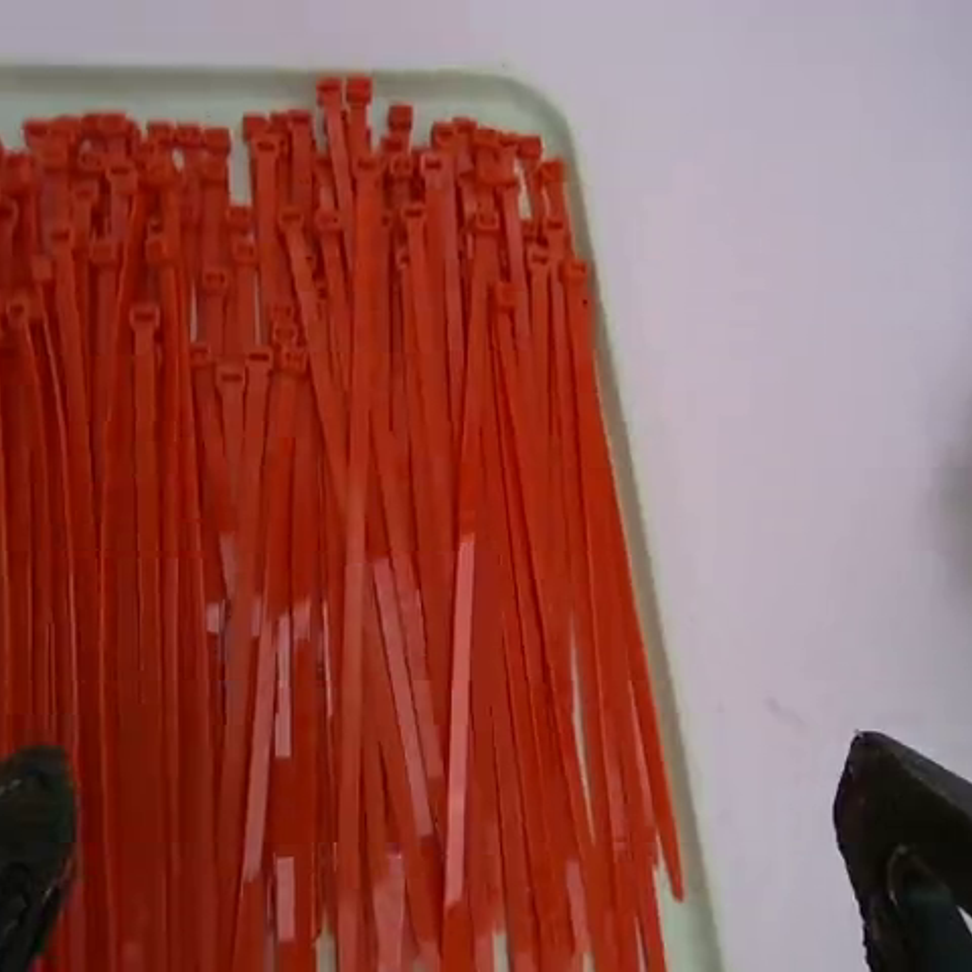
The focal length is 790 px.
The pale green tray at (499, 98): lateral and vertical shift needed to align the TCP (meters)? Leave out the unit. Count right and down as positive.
(0.017, -0.076)
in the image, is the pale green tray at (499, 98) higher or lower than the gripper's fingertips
higher
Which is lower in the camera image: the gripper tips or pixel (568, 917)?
pixel (568, 917)
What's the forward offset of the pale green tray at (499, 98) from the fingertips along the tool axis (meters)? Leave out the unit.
0.274
